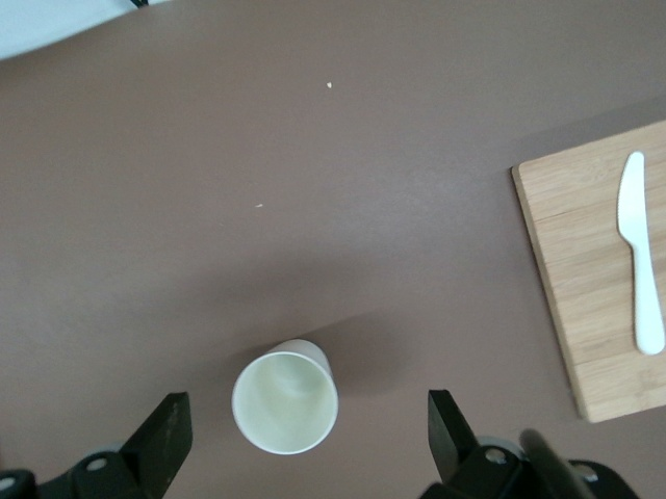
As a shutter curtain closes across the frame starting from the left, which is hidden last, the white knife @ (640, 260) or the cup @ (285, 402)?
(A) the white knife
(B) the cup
(A) the white knife
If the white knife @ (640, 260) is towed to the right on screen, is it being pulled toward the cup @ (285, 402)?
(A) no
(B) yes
(A) no
